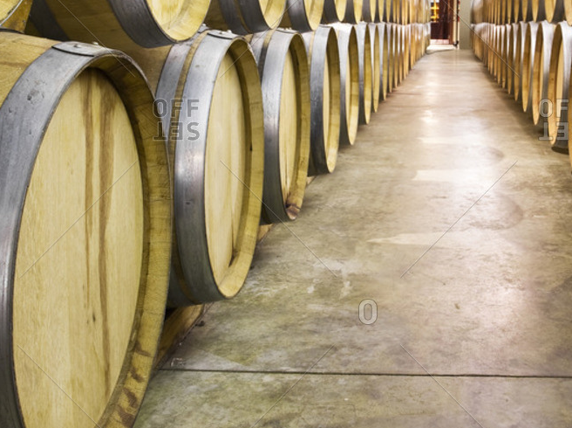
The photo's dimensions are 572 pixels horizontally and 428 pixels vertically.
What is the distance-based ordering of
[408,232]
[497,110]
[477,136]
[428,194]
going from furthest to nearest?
[497,110]
[477,136]
[428,194]
[408,232]

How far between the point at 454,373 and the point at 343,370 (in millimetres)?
407

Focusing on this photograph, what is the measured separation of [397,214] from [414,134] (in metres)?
2.97

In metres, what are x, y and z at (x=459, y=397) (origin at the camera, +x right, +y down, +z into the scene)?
(0.60, 0.63, 2.64)

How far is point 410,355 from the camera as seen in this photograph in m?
2.98

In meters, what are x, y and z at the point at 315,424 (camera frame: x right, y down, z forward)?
(0.10, 0.67, 2.53)

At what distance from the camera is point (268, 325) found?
10.9 feet

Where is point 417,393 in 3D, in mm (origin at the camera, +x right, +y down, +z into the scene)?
(457, 617, 2690)

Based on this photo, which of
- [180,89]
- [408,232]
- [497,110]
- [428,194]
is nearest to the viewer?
[180,89]

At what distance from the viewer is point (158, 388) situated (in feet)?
9.28

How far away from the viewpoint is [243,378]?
9.41ft

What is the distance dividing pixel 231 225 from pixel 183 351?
0.54m

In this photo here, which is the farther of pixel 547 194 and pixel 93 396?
pixel 547 194

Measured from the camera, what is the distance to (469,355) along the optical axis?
295 centimetres

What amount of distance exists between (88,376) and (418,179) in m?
4.15

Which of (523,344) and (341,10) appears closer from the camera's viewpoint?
(523,344)

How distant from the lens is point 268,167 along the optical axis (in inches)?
145

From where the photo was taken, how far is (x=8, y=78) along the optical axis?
1.64 m

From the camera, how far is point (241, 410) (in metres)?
2.65

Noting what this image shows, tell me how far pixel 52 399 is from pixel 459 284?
7.56ft

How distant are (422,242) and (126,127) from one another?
2.50m

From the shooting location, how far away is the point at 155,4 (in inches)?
94.9

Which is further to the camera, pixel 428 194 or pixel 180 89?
pixel 428 194
